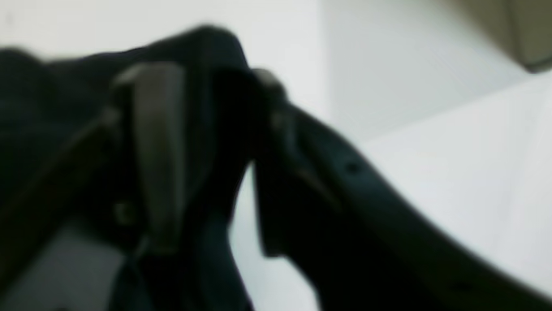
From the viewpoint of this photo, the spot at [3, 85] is 0.20 meters away.
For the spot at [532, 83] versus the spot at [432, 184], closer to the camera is the spot at [432, 184].
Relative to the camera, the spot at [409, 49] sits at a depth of 0.33 meters.
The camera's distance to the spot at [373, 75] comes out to 0.32 meters.
